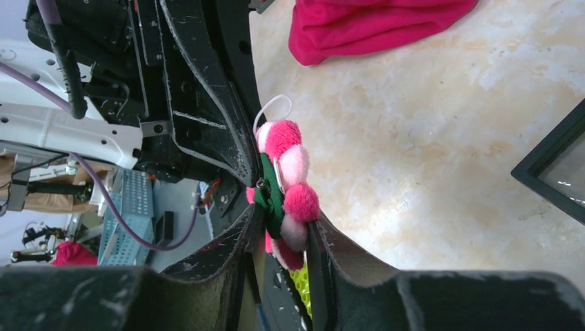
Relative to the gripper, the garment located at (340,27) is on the right.
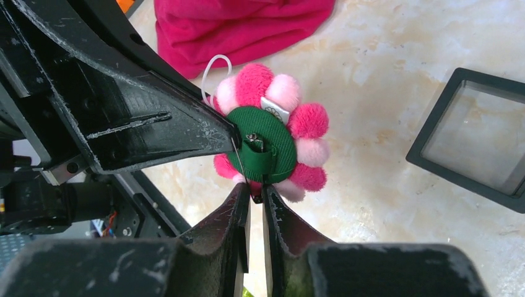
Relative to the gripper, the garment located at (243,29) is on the left.
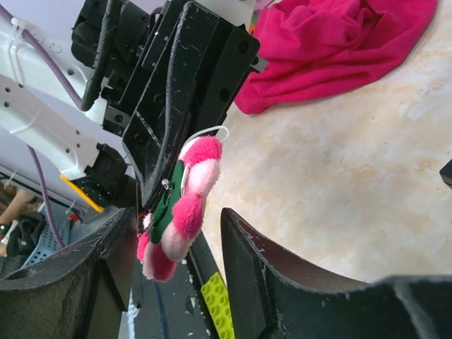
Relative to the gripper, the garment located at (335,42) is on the right.
